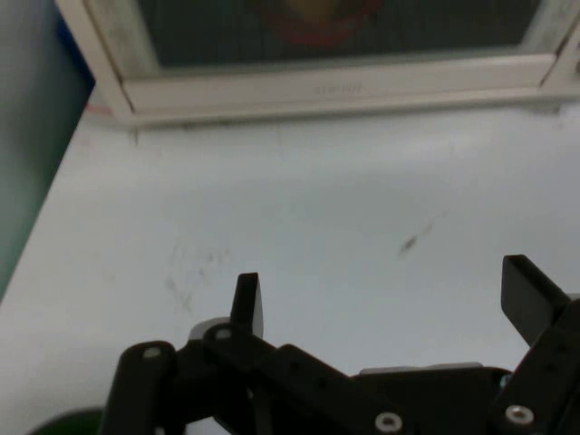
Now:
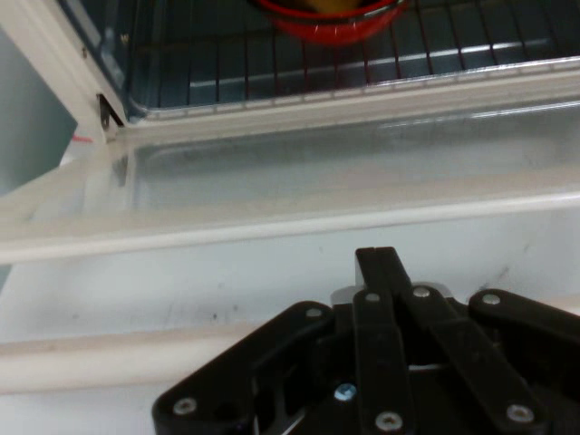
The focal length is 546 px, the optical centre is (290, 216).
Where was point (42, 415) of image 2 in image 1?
[76, 330]
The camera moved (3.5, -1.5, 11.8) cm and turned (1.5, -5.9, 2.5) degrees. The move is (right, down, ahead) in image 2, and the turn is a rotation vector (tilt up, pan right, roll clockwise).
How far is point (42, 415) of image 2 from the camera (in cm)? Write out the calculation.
Match in image 1: (76, 330)
Lens distortion: small
With the camera's turn undone = (76, 330) rotated by (-1.5, 5.9, -2.5) degrees = (143, 349)
Disparity in x = 143 - 42 = 101 px
Pixels from centre = 143 - 290 = -147 px
Depth = (focal length * move right - pixels from centre * move ahead) / disparity = (546 * 3.5 - (-147) * 11.8) / 101 = (1911 - (-1734.6)) / 101 = 3645.6 / 101 = 36.1 cm
